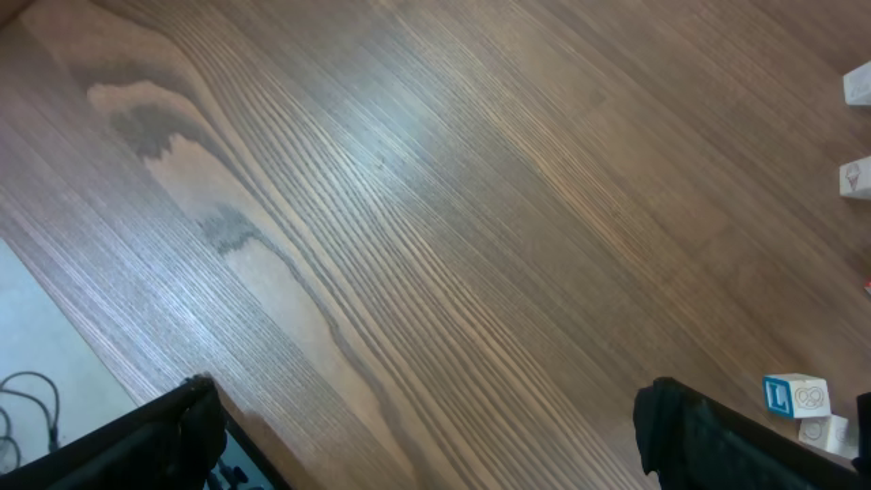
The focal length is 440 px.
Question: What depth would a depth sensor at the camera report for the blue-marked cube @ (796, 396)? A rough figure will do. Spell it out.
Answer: Three hundred fifty-seven millimetres.

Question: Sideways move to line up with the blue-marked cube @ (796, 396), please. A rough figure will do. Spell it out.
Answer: Right: two hundred ninety-five millimetres.

